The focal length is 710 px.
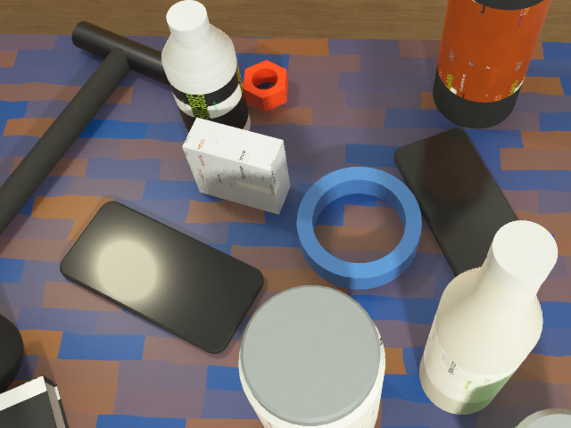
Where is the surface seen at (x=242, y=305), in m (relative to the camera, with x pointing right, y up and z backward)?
(-0.034, -0.073, -0.564)

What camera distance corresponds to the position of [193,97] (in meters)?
0.571

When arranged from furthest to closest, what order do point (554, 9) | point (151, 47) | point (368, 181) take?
1. point (554, 9)
2. point (151, 47)
3. point (368, 181)

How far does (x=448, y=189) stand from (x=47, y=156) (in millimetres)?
349

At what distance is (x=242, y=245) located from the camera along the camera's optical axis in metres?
0.597

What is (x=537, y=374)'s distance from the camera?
0.527 metres

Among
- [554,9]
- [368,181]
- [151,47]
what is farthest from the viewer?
[554,9]

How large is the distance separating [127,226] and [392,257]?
0.738ft

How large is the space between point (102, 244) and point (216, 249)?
0.317 ft

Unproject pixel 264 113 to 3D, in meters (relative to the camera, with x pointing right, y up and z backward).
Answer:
(-0.019, 0.093, -0.657)

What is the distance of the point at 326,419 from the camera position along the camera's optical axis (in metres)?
0.392

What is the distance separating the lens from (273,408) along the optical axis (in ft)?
1.298

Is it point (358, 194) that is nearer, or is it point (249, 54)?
point (358, 194)

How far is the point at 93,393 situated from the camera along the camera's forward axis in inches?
21.66

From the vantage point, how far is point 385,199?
0.601 meters

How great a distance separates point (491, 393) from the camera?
46.7cm

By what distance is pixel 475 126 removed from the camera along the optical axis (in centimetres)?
62.7

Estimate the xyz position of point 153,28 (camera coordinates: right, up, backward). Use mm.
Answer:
(-198, 280, -1072)

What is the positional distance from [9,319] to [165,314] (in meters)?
0.130

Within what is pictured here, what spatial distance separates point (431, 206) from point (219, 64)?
209mm

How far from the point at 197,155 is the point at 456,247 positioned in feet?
0.725

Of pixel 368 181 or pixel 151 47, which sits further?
pixel 151 47
